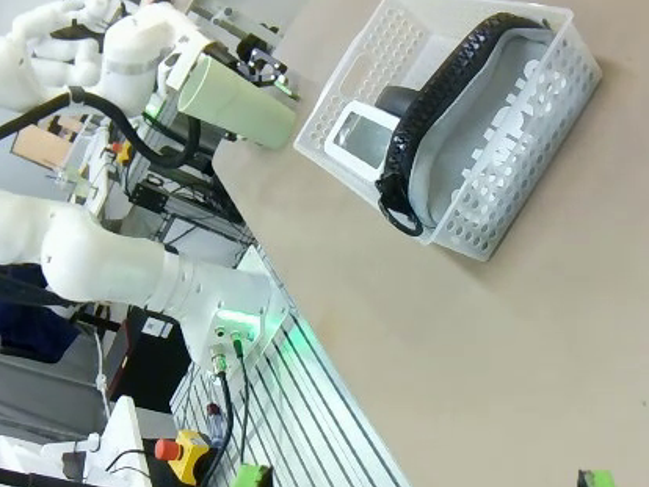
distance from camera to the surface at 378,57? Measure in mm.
640 millimetres
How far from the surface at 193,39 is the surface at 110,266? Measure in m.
0.383 metres
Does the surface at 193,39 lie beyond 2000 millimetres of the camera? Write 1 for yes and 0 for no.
0
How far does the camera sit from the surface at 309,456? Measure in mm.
777 millimetres
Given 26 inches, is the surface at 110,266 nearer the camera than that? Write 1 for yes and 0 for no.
0
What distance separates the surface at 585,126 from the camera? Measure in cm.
42.9 centimetres
